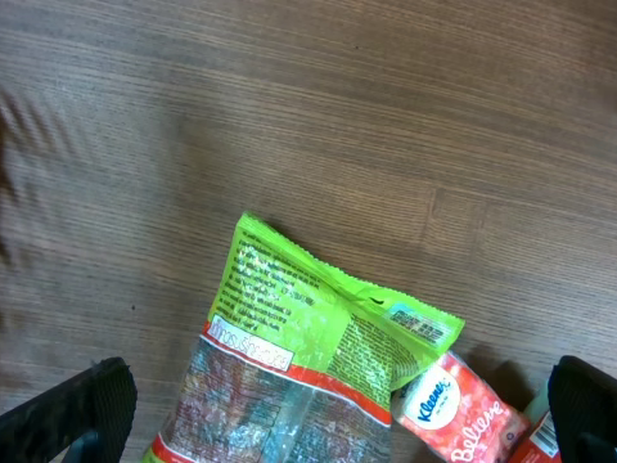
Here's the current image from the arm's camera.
sideways move needed to align with the green plastic snack packet located at x=305, y=335 (mm)? Reply in plain English.
My estimate is 20 millimeters left.

how far forward along the gripper's axis is the green plastic snack packet located at x=305, y=335 relative to the finger tips
(Unit: mm) Reply in plain English.
About 105 millimeters, forward only.

